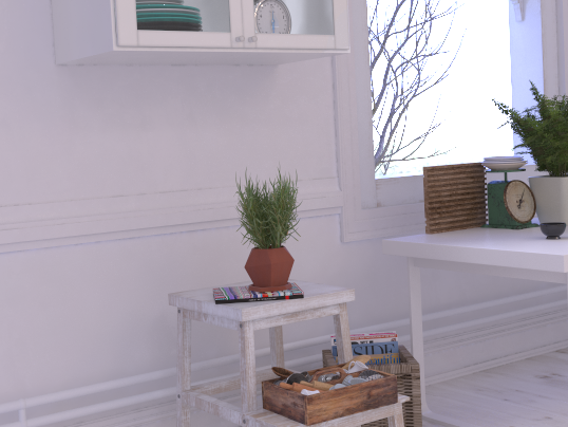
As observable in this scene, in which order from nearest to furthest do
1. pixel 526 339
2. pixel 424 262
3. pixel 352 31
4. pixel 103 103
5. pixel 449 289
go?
1. pixel 103 103
2. pixel 424 262
3. pixel 352 31
4. pixel 449 289
5. pixel 526 339

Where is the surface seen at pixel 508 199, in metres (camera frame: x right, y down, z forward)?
(0.79, -0.05, 3.30)

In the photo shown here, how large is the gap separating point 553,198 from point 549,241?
449mm

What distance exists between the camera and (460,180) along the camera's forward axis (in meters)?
3.36

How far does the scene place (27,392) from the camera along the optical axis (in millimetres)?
2750

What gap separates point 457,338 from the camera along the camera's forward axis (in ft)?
12.5

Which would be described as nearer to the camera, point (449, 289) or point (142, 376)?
point (142, 376)

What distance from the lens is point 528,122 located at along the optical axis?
3324 mm

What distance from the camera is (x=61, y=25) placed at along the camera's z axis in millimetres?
2704

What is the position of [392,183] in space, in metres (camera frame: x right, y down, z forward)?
(0.42, -0.12, 3.64)

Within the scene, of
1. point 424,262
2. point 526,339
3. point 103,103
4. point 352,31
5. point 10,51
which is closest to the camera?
point 10,51

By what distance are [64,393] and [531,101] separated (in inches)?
99.0

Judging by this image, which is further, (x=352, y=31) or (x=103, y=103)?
(x=352, y=31)

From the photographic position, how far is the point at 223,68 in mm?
3118

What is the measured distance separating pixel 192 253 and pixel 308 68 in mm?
799

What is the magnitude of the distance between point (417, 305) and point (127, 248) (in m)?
1.02

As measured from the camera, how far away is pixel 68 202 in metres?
2.80

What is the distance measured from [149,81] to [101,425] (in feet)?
3.55

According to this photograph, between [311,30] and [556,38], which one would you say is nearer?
[311,30]

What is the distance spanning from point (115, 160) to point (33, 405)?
0.77 m

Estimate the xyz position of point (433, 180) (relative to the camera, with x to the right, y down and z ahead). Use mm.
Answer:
(522, -117, 3291)

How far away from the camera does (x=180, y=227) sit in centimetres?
303

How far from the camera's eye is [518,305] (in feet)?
13.3
